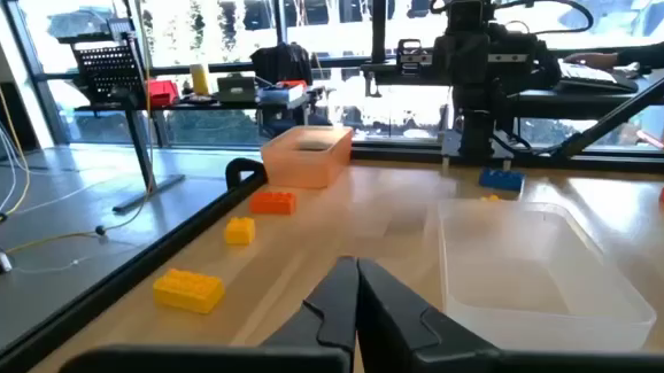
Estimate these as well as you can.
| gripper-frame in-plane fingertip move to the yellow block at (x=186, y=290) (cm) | left: 14.3 and down: 14.2 |
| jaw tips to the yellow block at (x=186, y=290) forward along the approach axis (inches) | 8.6 |
